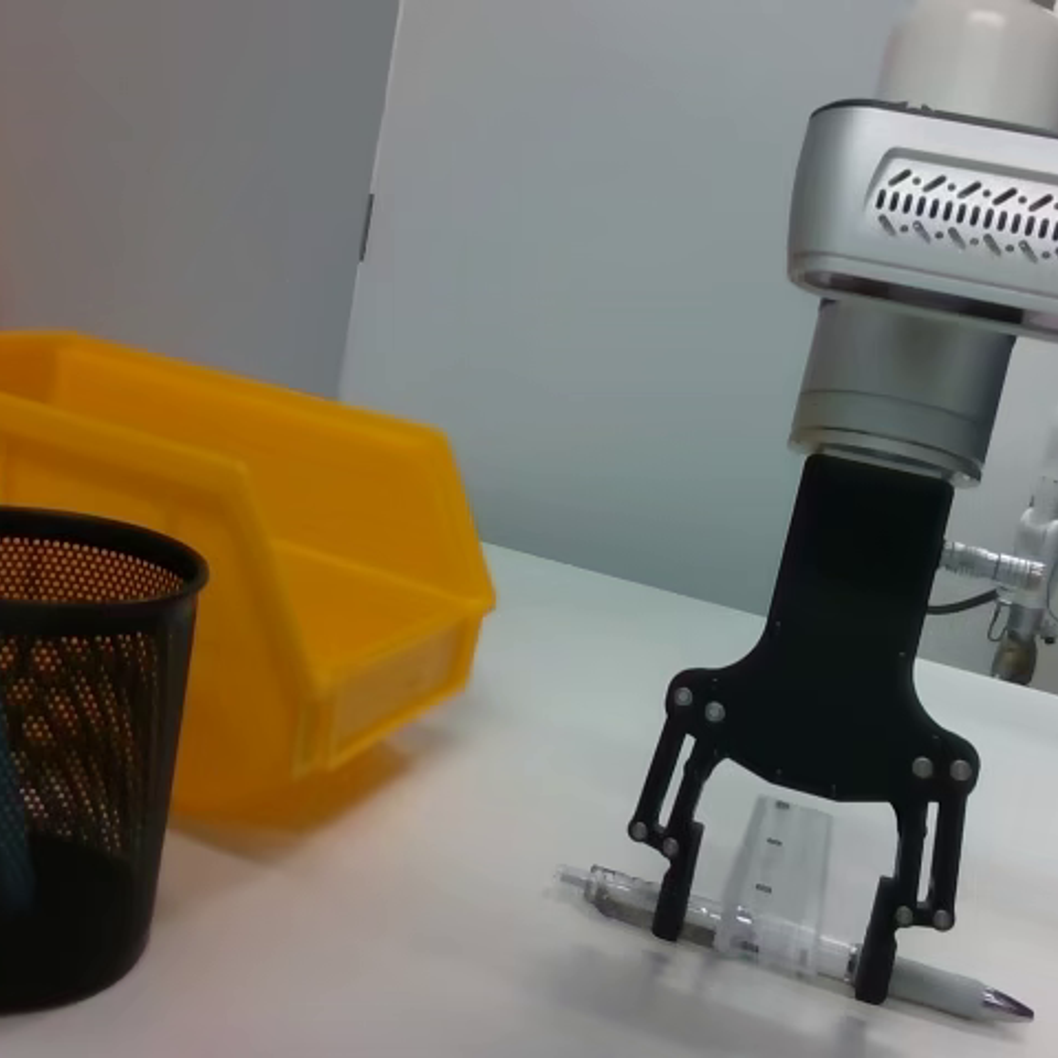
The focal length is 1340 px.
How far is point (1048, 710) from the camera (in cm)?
74.8
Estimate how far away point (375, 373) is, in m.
0.91
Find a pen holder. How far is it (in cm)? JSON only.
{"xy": [25, 704], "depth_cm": 30.8}
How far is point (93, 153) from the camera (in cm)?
60.7
